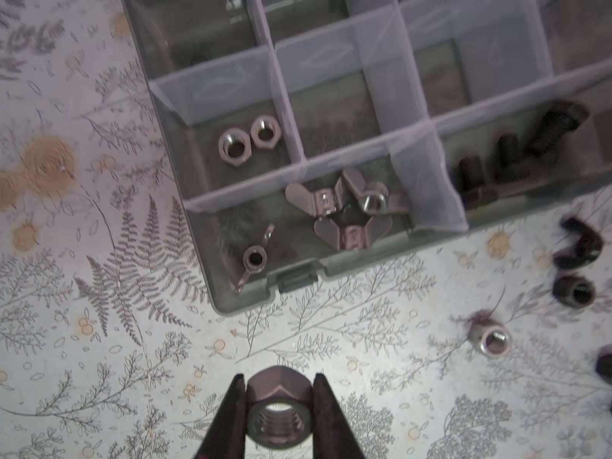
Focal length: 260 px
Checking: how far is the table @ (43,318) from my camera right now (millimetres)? roughly 184 millimeters
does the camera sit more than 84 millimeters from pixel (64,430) yes
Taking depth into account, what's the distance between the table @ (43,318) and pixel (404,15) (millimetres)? roughly 325 millimeters
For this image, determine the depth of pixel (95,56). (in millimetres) roughly 192 millimeters
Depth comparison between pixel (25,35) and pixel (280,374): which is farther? pixel (25,35)
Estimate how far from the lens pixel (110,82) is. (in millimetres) roughly 192 millimeters
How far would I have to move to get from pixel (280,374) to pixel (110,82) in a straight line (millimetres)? roughly 237 millimeters
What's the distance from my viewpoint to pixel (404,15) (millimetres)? roughly 163 millimeters
